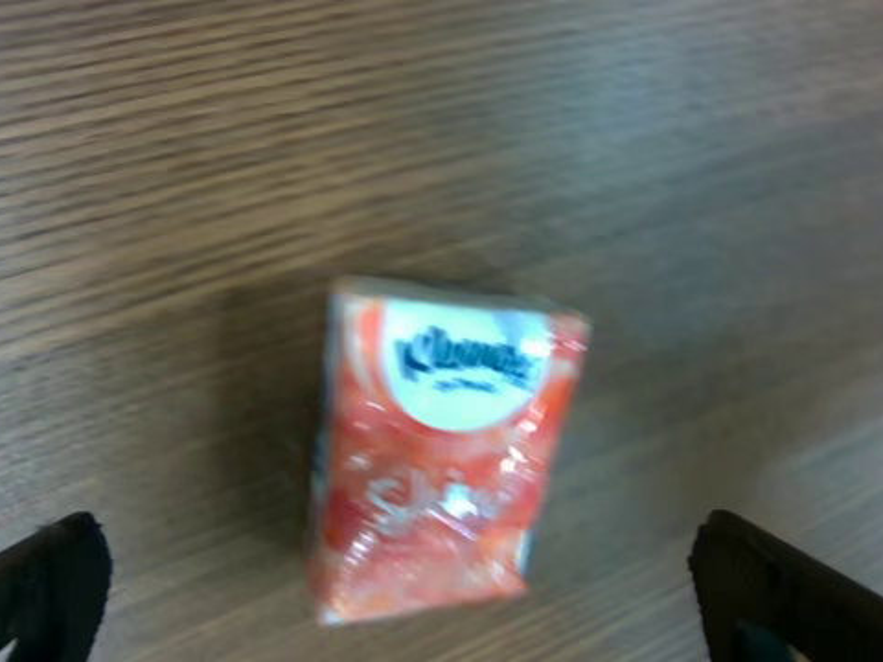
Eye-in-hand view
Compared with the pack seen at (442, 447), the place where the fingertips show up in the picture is lower.
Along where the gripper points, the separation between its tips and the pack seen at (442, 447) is 2.9 cm.
